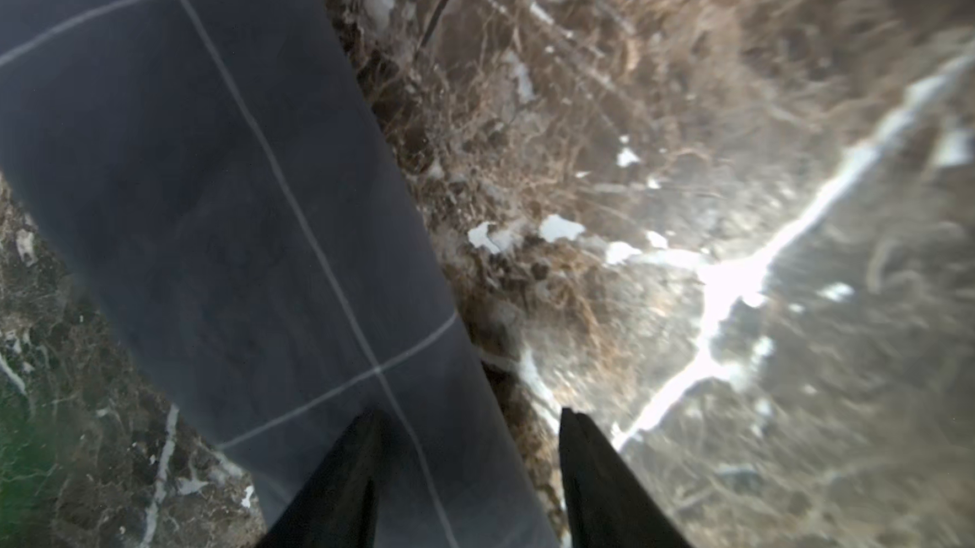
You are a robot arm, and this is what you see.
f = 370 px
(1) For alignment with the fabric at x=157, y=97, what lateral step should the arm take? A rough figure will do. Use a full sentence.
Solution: Compared with the fingertips, the fabric at x=157, y=97 sits off to the side by 7 centimeters left.
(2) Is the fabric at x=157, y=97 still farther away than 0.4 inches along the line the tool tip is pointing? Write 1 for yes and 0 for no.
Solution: 1
